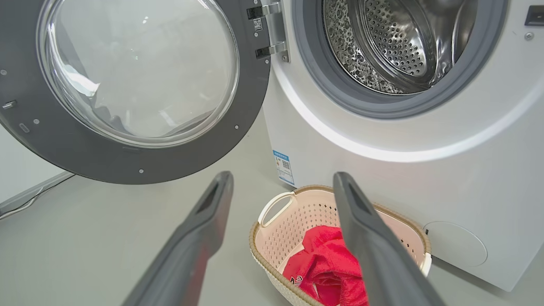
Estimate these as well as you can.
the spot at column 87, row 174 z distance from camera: 0.425 m
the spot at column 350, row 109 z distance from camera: 0.506 m
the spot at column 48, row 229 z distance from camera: 0.828 m
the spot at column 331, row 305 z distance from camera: 0.465 m
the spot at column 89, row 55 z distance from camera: 0.358 m
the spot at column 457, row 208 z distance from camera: 0.421 m
